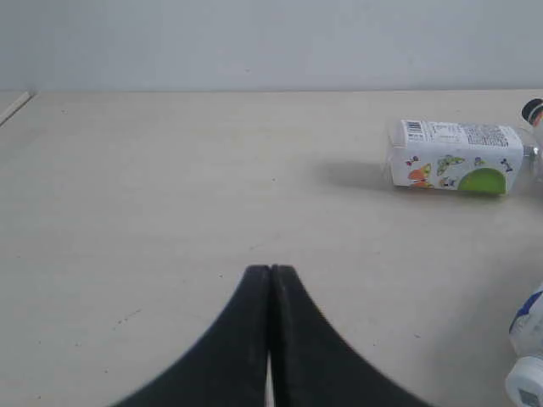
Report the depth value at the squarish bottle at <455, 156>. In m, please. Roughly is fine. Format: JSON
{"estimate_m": 0.41}
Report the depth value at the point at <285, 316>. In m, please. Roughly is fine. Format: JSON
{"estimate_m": 0.09}
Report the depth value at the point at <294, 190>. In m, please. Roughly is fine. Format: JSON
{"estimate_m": 0.45}
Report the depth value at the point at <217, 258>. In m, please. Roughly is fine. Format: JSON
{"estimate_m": 0.37}
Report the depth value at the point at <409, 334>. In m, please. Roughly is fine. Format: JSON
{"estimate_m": 0.30}
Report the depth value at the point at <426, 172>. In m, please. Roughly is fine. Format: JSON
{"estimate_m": 0.42}
